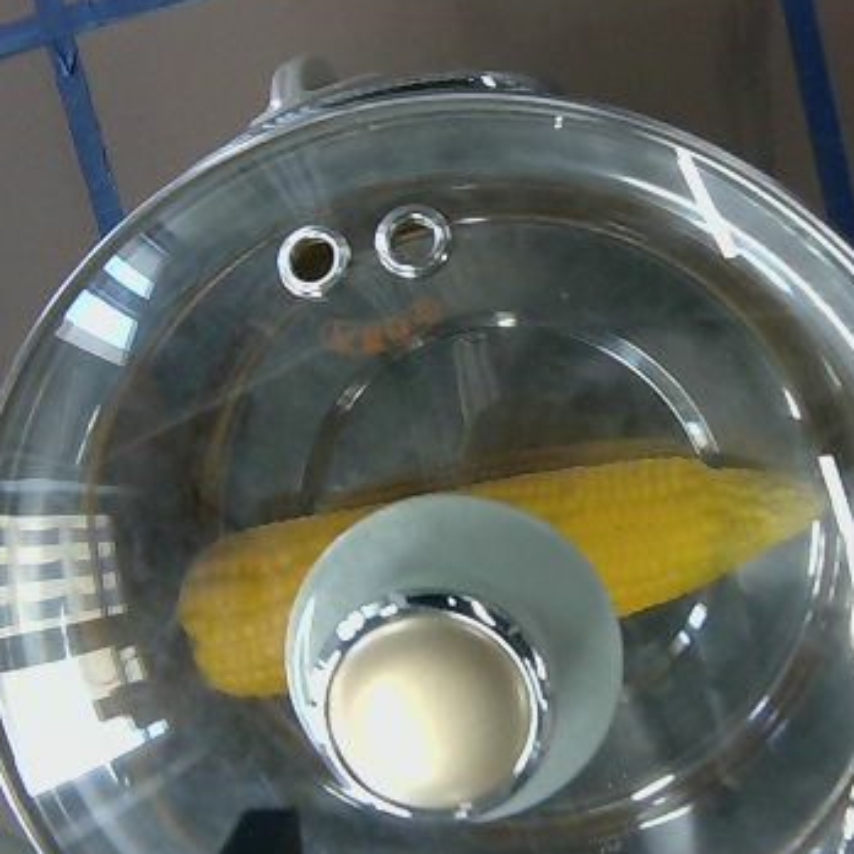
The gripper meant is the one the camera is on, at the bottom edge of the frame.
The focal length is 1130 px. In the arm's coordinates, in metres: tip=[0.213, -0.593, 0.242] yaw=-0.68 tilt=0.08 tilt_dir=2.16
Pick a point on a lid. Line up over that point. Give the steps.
Lid: pixel (727, 415)
Going straight down, the gripper lands at: (642, 586)
Offset right in the picture ≈ 0.025 m
Offset up in the picture ≈ 0.044 m
Picture right, in the arm's axes = (cos(yaw), sin(yaw)) = (cos(-0.68), sin(-0.68)) = (0.778, -0.629)
Picture up, in the arm's axes = (-sin(yaw), cos(yaw)) = (0.629, 0.778)
Move = offset right × picture right + offset up × picture up = 0.025 × (0.778, -0.629) + 0.044 × (0.629, 0.778) = (0.047, 0.019) m
Goal = tip + move = (0.213, -0.593) + (0.047, 0.019) = (0.260, -0.574) m
Length of the move = √(0.047² + 0.019²) = 0.051 m
Lined up to begin with (within 0.02 m)? 0.051 ≥ 0.02, so no
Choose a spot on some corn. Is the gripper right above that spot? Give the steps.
Corn: pixel (661, 526)
Going straight down, the gripper lands at: (642, 586)
Offset right in the picture ≈ 0.005 m
Offset up in the picture ≈ 0.016 m
Picture right, in the arm's axes = (cos(yaw), sin(yaw)) = (cos(-0.68), sin(-0.68)) = (0.778, -0.629)
Picture up, in the arm's axes = (-sin(yaw), cos(yaw)) = (0.629, 0.778)
Move = offset right × picture right + offset up × picture up = 0.005 × (0.778, -0.629) + 0.016 × (0.629, 0.778) = (0.014, 0.009) m
Goal = tip + move = (0.213, -0.593) + (0.014, 0.009) = (0.227, -0.584) m
Length of the move = √(0.014² + 0.009²) = 0.017 m
Lined up (within 0.02 m)? 0.017 < 0.02, so yes
